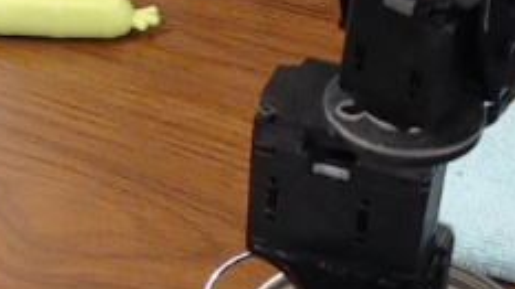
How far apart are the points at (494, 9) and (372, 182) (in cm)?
5.8
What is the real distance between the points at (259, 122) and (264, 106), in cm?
0.5
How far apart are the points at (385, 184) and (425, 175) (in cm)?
1.1
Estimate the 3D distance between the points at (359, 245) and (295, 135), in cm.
3.5
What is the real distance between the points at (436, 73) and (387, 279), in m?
0.063
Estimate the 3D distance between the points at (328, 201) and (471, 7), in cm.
6.4
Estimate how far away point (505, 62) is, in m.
0.310
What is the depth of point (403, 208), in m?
0.333
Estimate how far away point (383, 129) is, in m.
0.322
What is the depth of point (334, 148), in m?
0.330
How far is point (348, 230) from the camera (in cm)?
34.3
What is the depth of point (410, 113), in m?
0.319
